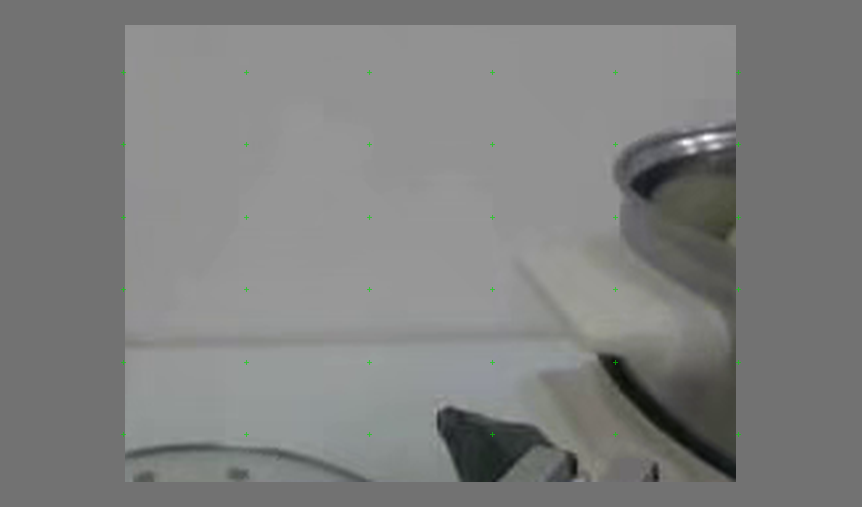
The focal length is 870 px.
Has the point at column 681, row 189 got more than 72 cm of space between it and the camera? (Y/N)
N

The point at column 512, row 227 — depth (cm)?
Around 68.4 cm

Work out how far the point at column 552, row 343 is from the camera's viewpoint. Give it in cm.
Around 70.3 cm

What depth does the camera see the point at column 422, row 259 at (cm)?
Around 68.1 cm

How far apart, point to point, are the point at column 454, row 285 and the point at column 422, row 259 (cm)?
Around 3.4 cm

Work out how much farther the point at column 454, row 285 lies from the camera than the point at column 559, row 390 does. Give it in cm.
Around 31.1 cm

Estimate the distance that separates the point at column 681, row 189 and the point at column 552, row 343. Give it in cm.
Around 28.7 cm

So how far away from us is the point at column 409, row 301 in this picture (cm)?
Around 69.2 cm

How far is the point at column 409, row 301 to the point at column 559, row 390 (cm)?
Around 31.8 cm

